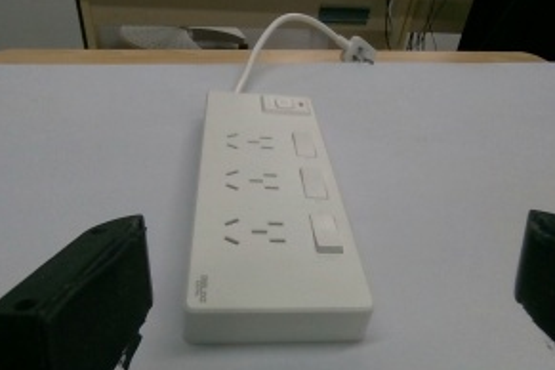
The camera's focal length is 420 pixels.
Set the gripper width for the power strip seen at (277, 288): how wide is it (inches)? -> 3.3 inches
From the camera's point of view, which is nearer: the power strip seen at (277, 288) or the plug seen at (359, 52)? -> the power strip
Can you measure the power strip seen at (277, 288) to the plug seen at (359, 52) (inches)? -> 15.8 inches
